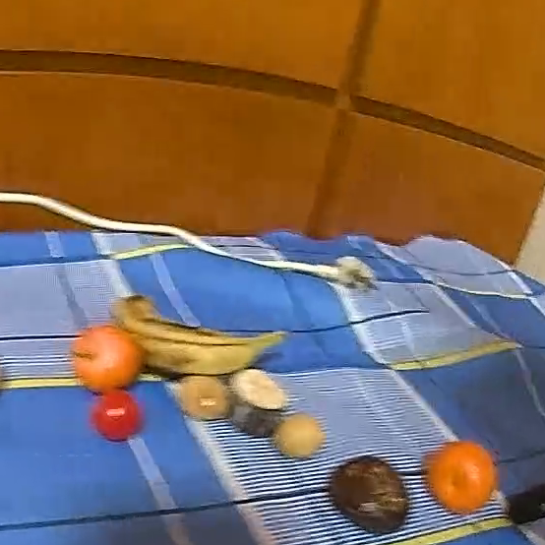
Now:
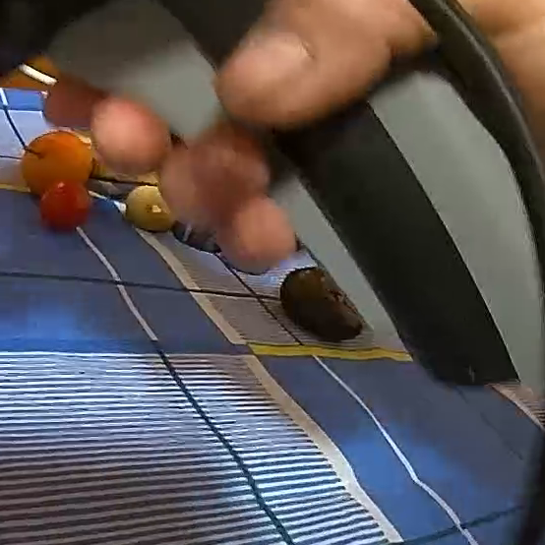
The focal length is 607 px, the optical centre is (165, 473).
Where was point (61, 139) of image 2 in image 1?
[107, 336]
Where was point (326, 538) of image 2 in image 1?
out of view
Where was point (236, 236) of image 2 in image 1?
moved
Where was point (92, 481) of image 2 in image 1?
out of view
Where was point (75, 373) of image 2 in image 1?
out of view
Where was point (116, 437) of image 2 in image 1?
out of view
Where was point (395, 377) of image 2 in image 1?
out of view
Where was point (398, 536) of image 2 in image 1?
out of view
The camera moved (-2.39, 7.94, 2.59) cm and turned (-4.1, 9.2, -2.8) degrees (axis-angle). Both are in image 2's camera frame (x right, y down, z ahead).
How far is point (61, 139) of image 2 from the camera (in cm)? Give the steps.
Match in image 1: (107, 336)
Lens distortion: too large to triangulate
Depth by eye: about 28.8 cm
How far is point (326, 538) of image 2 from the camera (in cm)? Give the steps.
Match in image 1: out of view, so can't triangulate
Depth by eye: about 17.9 cm
